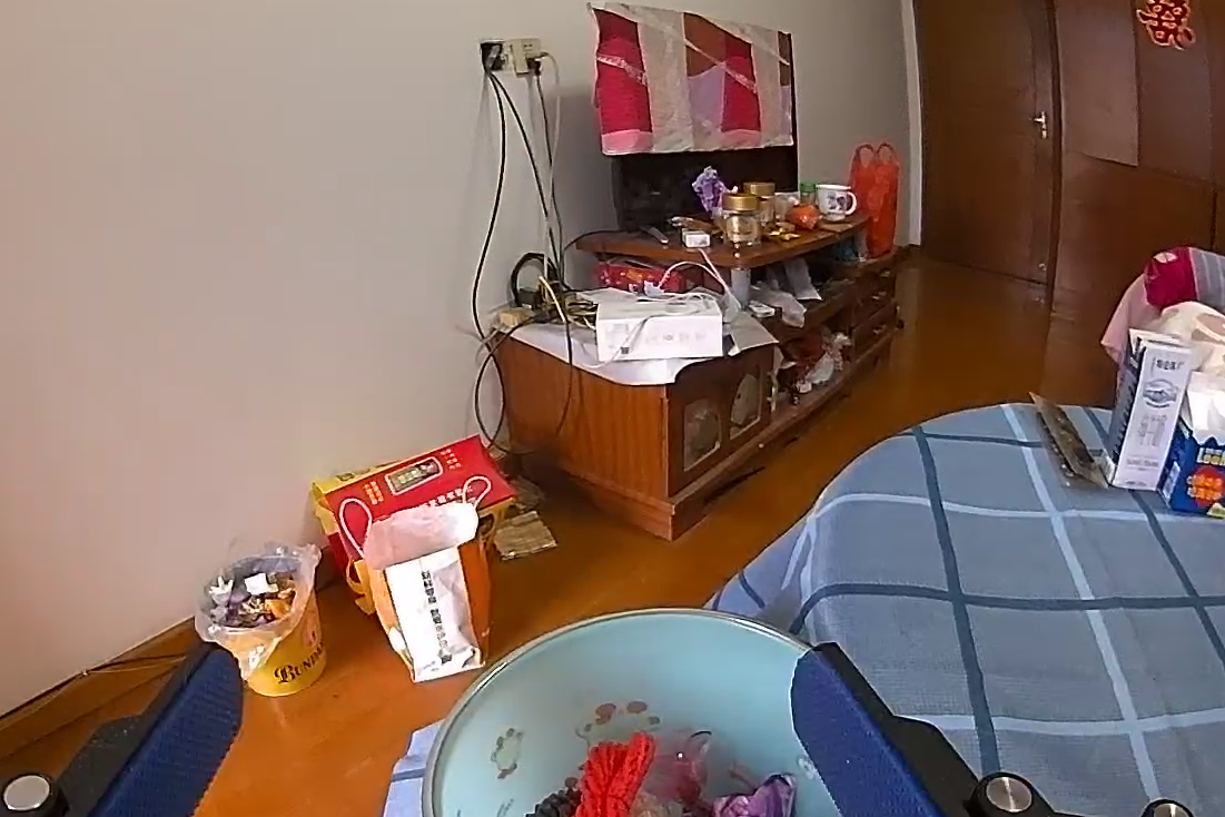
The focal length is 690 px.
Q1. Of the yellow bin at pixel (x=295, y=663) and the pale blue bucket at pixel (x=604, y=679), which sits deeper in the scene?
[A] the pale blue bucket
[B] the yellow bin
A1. B

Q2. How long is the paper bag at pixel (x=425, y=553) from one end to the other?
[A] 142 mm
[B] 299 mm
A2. B

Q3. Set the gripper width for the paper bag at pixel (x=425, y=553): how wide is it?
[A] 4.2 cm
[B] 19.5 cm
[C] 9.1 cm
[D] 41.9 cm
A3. B

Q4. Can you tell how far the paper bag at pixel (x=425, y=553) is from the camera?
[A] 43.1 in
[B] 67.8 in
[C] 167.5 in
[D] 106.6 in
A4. A

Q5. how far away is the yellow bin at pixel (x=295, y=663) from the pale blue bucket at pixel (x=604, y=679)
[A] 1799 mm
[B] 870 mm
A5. B

